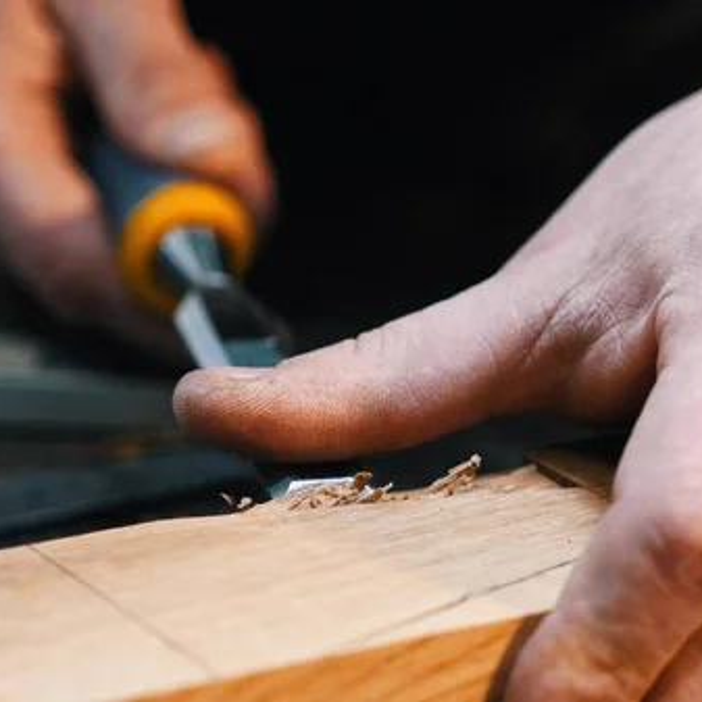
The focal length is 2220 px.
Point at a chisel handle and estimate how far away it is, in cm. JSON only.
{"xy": [159, 215], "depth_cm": 42.7}
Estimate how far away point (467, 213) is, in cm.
54.3
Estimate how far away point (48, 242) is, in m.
0.48
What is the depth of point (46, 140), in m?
0.48
